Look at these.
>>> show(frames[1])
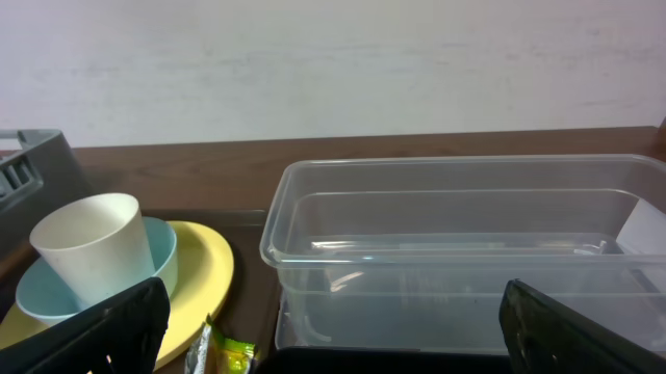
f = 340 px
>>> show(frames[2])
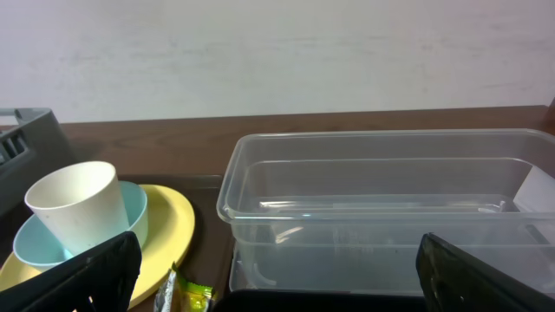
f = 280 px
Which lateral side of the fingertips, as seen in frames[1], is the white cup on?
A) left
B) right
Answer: A) left
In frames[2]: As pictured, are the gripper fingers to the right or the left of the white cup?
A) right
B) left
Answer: A) right
